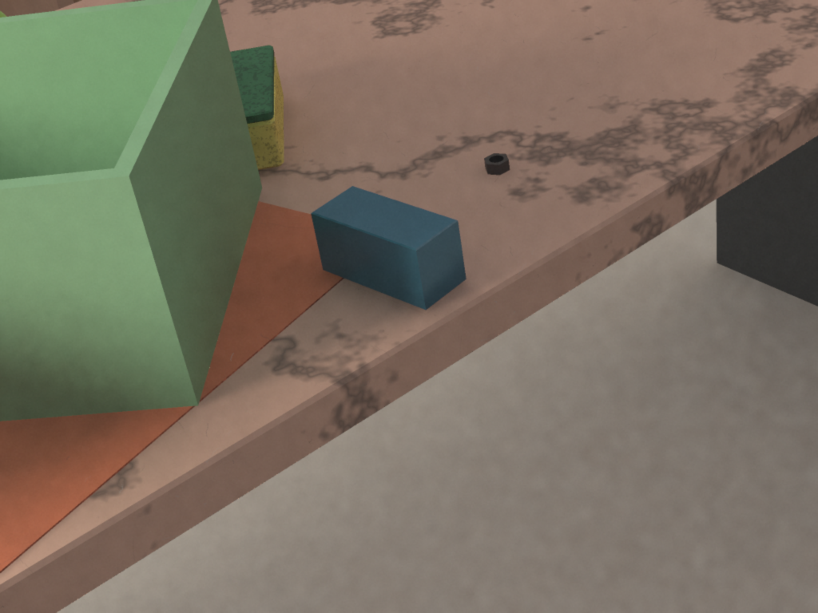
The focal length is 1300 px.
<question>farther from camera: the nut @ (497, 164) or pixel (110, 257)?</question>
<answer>The nut @ (497, 164)</answer>
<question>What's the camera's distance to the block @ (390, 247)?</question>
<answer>61.9 centimetres</answer>
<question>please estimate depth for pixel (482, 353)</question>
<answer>173.8 centimetres</answer>
